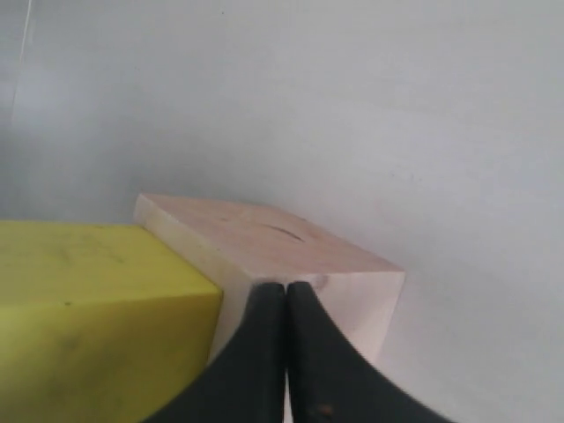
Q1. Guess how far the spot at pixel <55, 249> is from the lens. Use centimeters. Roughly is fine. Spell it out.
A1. Twelve centimetres

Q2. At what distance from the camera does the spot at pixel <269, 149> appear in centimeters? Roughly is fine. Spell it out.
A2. Twenty-four centimetres

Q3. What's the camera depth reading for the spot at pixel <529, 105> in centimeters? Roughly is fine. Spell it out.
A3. Fifteen centimetres

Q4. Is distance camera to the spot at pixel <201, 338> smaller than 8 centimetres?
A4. No

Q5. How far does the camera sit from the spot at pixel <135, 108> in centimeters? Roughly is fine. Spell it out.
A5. Thirty-seven centimetres

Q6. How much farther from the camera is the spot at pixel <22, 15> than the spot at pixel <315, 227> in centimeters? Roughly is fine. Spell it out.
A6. Forty-nine centimetres

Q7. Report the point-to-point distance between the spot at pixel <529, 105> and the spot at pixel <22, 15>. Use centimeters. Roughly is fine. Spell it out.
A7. Seventy-seven centimetres

